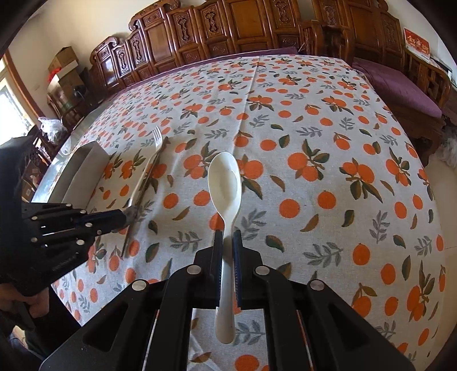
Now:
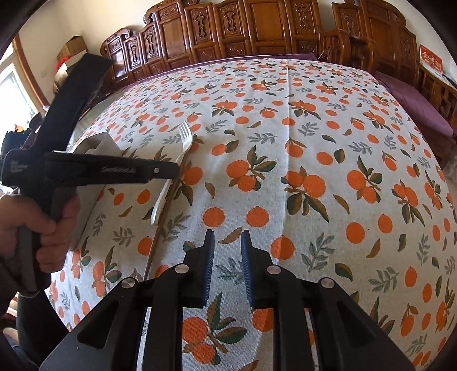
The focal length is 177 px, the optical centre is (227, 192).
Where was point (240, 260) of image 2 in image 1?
[186, 232]
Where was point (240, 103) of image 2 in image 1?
[205, 104]
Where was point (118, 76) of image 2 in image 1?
[108, 83]
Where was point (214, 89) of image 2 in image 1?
[187, 93]
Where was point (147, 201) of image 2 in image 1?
[126, 194]
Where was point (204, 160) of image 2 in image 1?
[169, 157]
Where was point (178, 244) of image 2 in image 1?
[145, 223]
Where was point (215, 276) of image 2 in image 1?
[167, 245]
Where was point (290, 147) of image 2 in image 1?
[238, 139]
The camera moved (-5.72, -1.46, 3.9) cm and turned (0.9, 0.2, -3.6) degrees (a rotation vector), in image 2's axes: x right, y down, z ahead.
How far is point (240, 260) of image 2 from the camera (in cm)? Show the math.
Match in image 1: (186, 232)
Lens distortion: small
With the camera's turn undone = (186, 232) rotated by (-0.9, -0.2, 3.6) degrees = (183, 232)
Shift in x = 183 - 240 = -57 px
Pixels from centre = 183 - 227 = -44 px
Depth = (focal length * move right - pixels from centre * move ahead) / shift = (177 * (-5.72) - (-44) * 3.9) / (-57) = (-1012.44 - (-171.6)) / (-57) = -840.84 / (-57) = 14.8 cm
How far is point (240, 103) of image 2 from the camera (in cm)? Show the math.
Match in image 1: (205, 104)
Lens distortion: too large to triangulate
Estimated depth: about 28.2 cm
